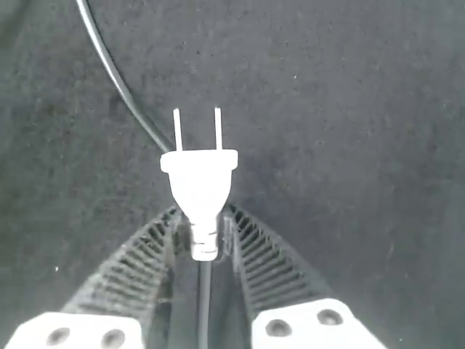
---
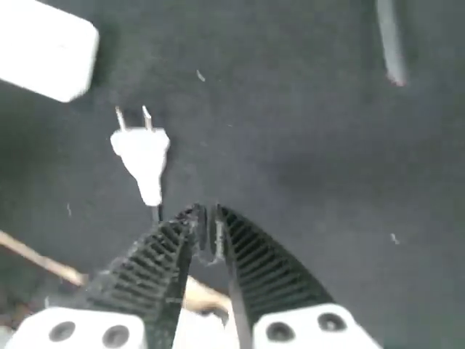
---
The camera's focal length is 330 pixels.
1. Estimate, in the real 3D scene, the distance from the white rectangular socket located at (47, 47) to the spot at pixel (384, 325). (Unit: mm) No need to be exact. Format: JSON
{"answer_mm": 267}
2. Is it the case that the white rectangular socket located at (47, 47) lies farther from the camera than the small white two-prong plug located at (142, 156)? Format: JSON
{"answer": false}
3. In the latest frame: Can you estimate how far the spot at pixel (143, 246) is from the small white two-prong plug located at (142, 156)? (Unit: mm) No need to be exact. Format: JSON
{"answer_mm": 78}
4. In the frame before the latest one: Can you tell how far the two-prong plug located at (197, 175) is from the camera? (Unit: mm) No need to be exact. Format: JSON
{"answer_mm": 110}
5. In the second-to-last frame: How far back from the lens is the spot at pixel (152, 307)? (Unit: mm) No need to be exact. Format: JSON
{"answer_mm": 81}
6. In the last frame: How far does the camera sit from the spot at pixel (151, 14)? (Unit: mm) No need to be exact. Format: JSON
{"answer_mm": 140}
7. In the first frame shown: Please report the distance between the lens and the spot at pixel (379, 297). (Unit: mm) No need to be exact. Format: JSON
{"answer_mm": 156}
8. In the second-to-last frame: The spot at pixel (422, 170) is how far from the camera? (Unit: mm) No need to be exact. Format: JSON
{"answer_mm": 165}
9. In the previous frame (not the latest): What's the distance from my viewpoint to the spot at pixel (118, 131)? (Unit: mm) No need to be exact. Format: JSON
{"answer_mm": 158}
